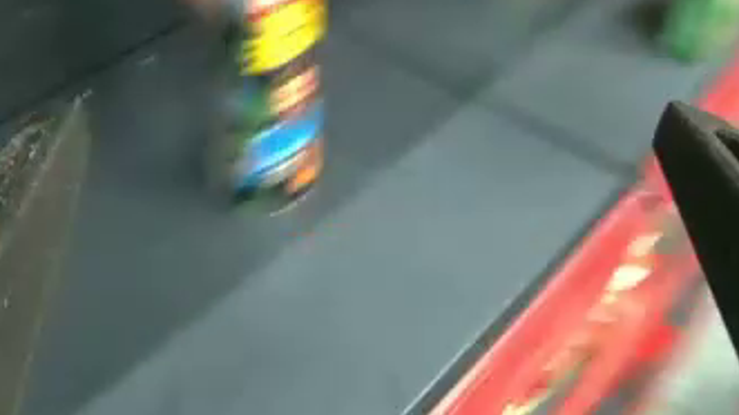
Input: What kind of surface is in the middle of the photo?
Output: A flat dark grey surface
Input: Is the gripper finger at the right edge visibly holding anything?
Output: No, nothing can be seen held by the visible finger.
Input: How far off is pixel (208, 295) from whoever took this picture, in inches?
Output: Judging by eye, pixel (208, 295) is 16.0 inches from the camera.
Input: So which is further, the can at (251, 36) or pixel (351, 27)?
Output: Given the can at (251, 36) and pixel (351, 27), the farther one from the lens is pixel (351, 27).
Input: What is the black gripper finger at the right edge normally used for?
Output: Gripping and picking up objects
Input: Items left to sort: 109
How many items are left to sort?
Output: 109 items
